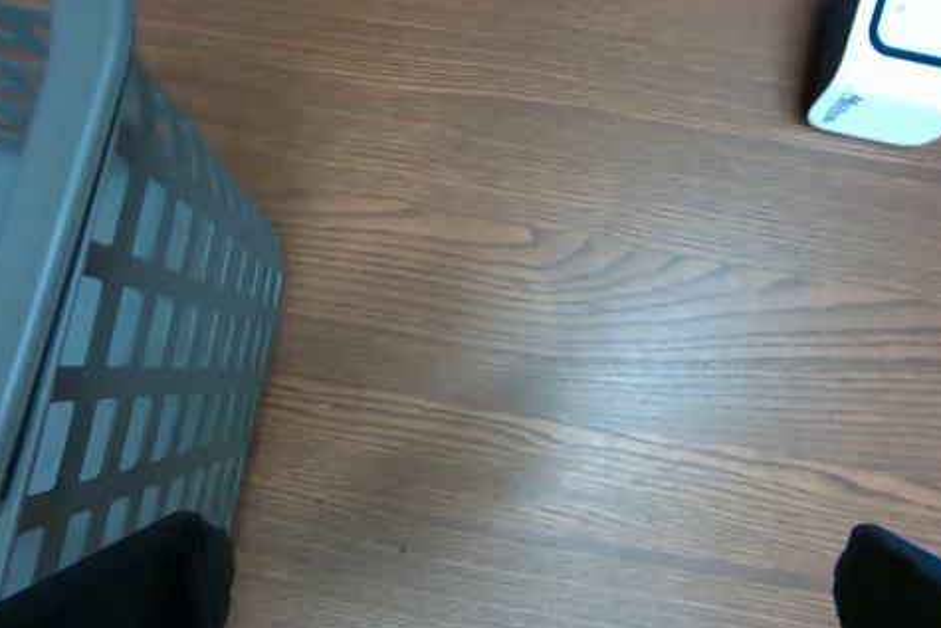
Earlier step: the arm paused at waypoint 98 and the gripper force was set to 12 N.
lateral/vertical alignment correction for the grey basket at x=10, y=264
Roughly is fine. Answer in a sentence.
4in left and 1in up should do it.
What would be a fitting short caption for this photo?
Gripper above a wooden tabletop
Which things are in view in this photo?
A grey plastic basket, part of a white object with a dark blue outline, a wooden surface and two dark gripper tips are in view.
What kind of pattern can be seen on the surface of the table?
It has a brown wood grain with wavy, streaky lines.
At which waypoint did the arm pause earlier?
Waypoint 98
